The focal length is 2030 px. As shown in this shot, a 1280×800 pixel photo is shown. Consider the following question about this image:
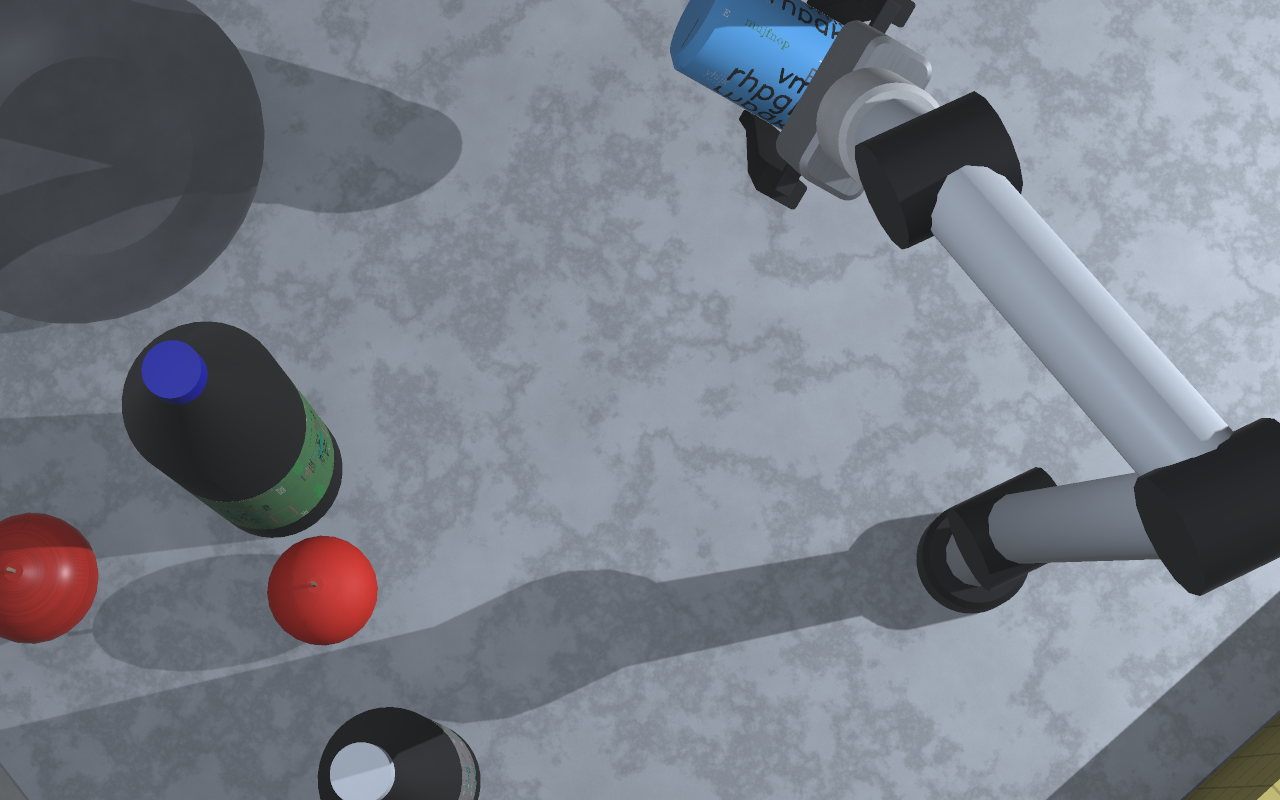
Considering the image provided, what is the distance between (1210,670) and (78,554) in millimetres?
721

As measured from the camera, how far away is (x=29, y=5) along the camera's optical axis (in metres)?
1.370

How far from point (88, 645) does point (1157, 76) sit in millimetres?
806

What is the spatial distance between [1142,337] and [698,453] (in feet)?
1.724

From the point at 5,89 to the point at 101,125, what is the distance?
7.0 centimetres

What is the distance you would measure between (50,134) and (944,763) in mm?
723

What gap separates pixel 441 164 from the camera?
4.496 feet

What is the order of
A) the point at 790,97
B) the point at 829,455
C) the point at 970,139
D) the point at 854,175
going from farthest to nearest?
the point at 829,455, the point at 790,97, the point at 854,175, the point at 970,139

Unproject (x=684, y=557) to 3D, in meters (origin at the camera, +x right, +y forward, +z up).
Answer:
(0.029, 1.319, -0.102)

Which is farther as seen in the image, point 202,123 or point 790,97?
point 202,123

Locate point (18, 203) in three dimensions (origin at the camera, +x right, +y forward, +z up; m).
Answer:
(-0.416, 1.359, 0.131)

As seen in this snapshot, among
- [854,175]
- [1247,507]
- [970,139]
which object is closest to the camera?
[1247,507]

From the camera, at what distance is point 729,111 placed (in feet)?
4.526

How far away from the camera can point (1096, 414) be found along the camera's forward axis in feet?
2.743

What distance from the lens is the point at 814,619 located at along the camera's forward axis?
4.302ft

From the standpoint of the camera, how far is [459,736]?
127.3 cm

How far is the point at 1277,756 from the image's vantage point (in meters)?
1.219

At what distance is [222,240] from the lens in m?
1.334

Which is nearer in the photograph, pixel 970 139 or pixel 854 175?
pixel 970 139

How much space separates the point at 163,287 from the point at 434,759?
16.22 inches

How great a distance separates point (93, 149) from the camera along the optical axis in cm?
136.6

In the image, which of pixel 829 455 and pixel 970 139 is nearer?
pixel 970 139

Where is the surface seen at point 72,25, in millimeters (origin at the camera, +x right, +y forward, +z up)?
(-384, 1376, 254)
